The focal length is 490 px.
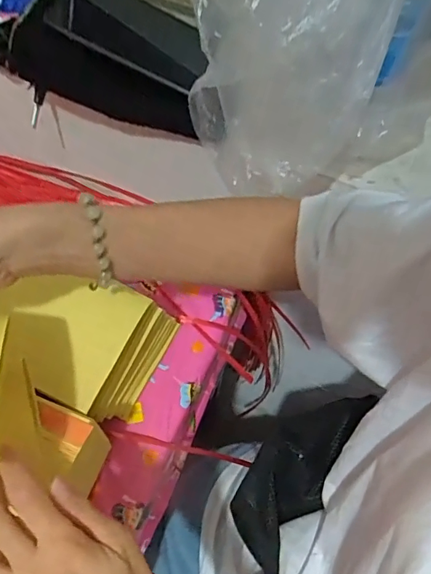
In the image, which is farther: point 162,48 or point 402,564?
point 162,48

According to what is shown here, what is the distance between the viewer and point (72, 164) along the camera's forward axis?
595 mm

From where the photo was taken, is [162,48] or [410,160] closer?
[410,160]

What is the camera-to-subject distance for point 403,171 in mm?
471

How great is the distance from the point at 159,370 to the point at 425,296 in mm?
274

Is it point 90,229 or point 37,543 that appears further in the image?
point 90,229

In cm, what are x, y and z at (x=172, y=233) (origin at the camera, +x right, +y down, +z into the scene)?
(-3.0, -3.1, 34.2)

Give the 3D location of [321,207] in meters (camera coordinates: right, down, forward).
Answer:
(0.074, -0.050, 0.369)

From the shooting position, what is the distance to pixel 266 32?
326 millimetres

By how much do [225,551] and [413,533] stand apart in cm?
33.8

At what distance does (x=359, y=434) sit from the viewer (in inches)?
15.46

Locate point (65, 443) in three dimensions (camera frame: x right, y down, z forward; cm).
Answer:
(-11.3, 11.9, 34.8)

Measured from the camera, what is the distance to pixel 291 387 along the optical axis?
2.673ft

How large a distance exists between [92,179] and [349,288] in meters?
0.368

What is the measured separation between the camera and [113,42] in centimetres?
59.1

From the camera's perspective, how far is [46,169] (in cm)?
61.0

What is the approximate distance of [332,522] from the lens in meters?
0.402

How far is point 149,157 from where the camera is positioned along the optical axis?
0.551 meters

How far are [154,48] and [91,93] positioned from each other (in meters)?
0.107

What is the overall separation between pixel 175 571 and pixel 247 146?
0.485 meters

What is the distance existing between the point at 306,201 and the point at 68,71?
0.896 ft

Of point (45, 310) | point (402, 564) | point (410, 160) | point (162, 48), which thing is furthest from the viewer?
point (162, 48)

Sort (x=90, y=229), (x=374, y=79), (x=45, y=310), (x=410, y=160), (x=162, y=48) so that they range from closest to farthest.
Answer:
(x=90, y=229)
(x=374, y=79)
(x=45, y=310)
(x=410, y=160)
(x=162, y=48)
